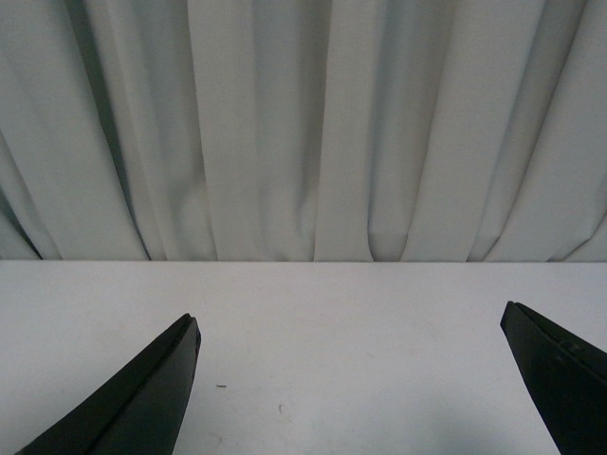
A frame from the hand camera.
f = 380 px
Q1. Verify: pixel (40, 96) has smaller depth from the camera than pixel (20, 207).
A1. Yes

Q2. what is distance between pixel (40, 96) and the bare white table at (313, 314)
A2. 40.2 centimeters

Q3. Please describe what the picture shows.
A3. The picture shows an empty, pale surface with a few small dark marks in front of a light grey curtain, with two dark gripper fingers visible at the lower left and lower right.

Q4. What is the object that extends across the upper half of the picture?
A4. It is a pale grey curtain hanging in vertical folds.

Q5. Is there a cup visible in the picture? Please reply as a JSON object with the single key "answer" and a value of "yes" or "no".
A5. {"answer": "no"}

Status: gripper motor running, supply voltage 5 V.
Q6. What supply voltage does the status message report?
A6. 5 V

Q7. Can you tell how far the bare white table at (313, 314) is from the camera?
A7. 48.1 centimeters

